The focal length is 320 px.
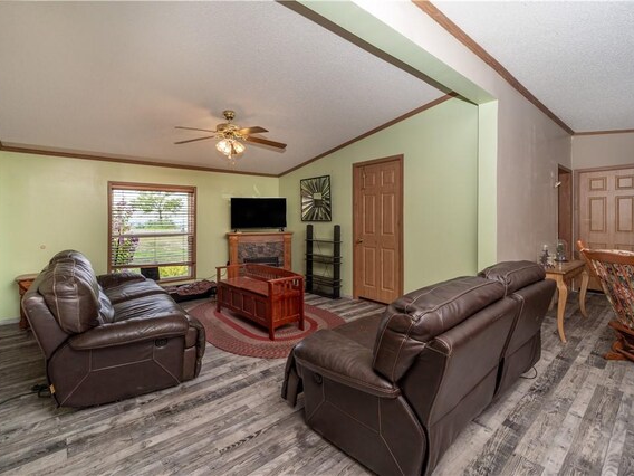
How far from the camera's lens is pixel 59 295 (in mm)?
1895

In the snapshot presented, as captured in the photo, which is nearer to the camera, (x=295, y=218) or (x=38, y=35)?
(x=38, y=35)

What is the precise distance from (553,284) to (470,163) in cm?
188

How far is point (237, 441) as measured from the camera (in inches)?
70.7

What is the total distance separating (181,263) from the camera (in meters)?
5.30

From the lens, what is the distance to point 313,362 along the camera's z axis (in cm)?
172

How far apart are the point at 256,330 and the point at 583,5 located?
3.86 meters

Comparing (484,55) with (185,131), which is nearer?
(484,55)

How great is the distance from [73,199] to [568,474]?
18.4 ft

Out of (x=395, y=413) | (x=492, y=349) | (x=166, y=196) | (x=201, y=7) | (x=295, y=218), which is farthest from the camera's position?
(x=295, y=218)

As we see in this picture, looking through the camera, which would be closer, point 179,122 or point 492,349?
point 492,349

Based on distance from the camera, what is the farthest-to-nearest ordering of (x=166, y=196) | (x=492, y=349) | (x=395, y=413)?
(x=166, y=196), (x=492, y=349), (x=395, y=413)

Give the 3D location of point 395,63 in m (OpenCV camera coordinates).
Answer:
(0.71, -1.60, 2.96)

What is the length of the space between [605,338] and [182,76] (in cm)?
481

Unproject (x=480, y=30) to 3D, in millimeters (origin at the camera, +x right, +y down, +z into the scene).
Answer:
(1257, -1597, 2525)

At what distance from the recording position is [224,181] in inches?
225

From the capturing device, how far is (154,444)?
1756 millimetres

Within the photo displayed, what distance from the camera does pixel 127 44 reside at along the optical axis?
231 cm

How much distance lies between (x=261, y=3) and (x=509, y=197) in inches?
115

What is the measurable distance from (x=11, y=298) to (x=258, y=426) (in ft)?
12.8

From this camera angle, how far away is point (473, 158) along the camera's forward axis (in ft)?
12.1

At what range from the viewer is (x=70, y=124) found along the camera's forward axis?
3.45m

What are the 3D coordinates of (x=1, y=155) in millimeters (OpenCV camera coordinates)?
(-3863, -1003, 3773)
